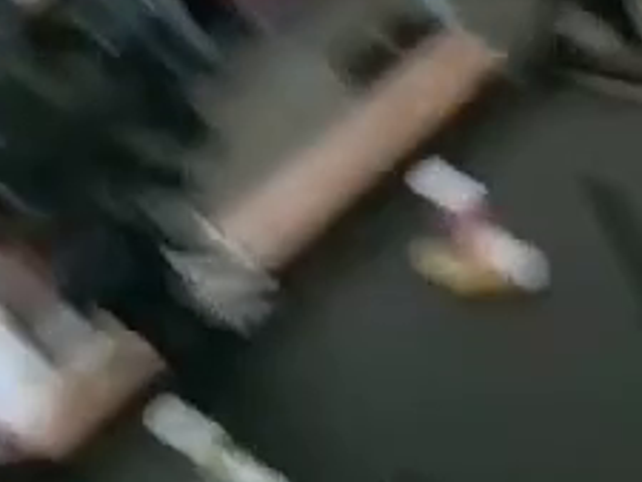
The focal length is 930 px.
Point (181, 295) is at a depth of 0.729m.
Point (389, 409) is at a depth of 0.553m.
Point (463, 409) is at a depth of 0.515m.
Point (600, 106) is at a depth of 0.675m.
Point (198, 397) is at a depth of 0.694m.
Point (138, 223) is at a depth of 0.689m.
The depth of point (617, 47) is 0.693m.
The distance of point (138, 223) from point (198, 397) is about 0.139m.
